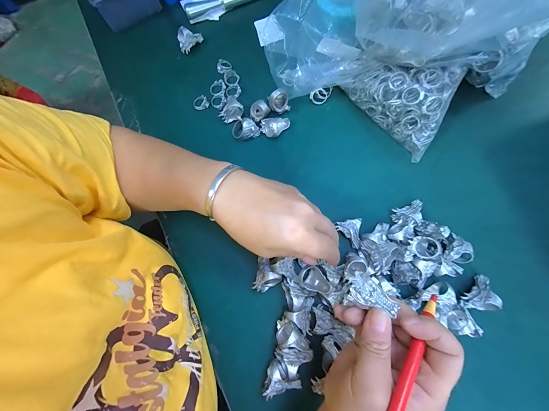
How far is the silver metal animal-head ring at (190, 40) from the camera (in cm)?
38.7
